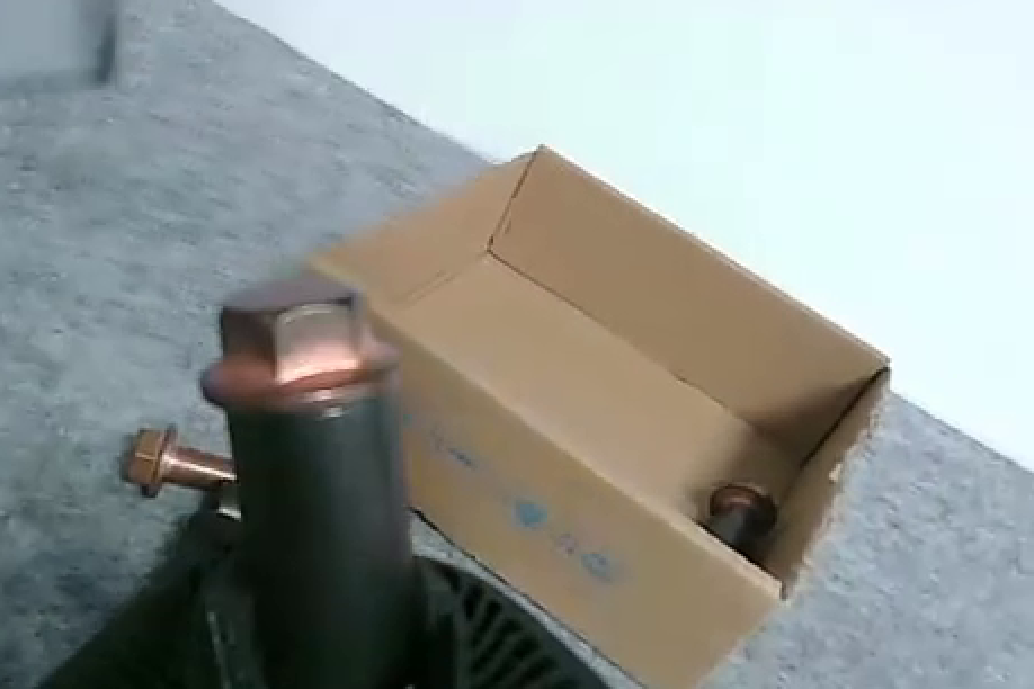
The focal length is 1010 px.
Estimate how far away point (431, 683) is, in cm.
11.2
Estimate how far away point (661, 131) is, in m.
0.448
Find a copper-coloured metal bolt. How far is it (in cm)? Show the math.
Pixel: (154, 462)
Edge pixels: (123, 465), (215, 454)
Apparent size = sqrt((215 - 123)**2 + (465 - 454)**2) = 93 px
Real size ~ 2.4 cm
Depth = focal length * real size / apparent size = 1010 * 2.4 / 93 = 26.1 cm
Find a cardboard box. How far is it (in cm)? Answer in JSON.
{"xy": [600, 372], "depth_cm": 37.4}
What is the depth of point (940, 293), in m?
0.420
